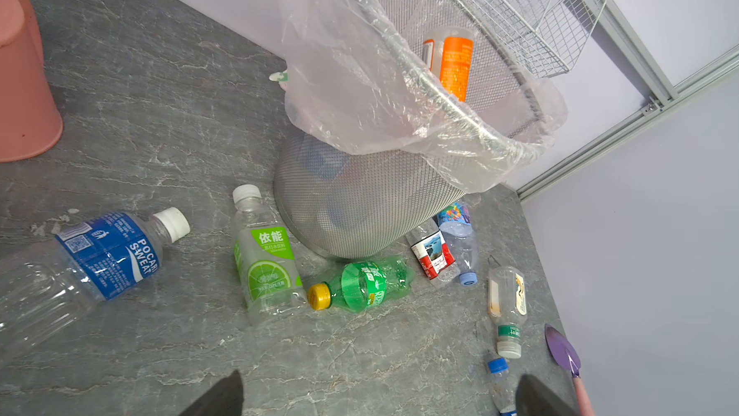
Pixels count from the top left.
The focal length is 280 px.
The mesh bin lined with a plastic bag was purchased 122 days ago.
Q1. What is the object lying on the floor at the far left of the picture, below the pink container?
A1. It is a clear plastic Pocari Sweat bottle.

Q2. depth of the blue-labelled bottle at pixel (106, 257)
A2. 23.0 centimeters

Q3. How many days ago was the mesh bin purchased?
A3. The mesh bin was purchased 122 days ago.

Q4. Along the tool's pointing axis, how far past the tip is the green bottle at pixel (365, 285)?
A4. 23.2 centimeters

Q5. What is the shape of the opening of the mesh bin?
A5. Round

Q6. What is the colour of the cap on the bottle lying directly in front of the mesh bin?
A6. Yellow

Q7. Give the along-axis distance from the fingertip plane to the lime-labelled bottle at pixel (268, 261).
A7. 19.9 centimeters

